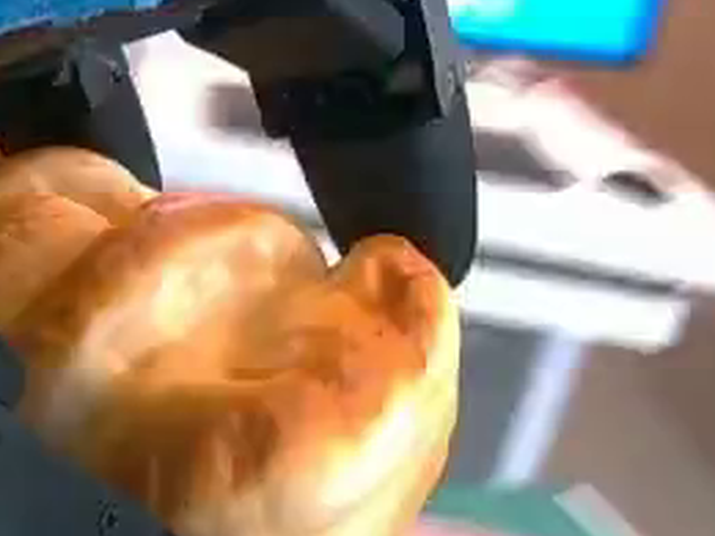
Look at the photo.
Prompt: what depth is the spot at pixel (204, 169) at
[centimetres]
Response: 104.2 cm

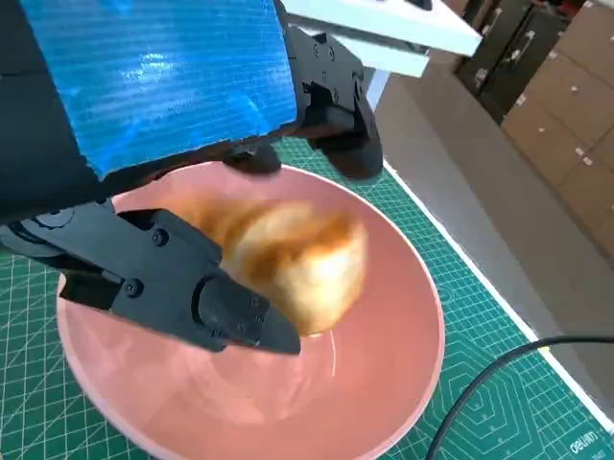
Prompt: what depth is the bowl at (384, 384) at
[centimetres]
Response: 20.6 cm

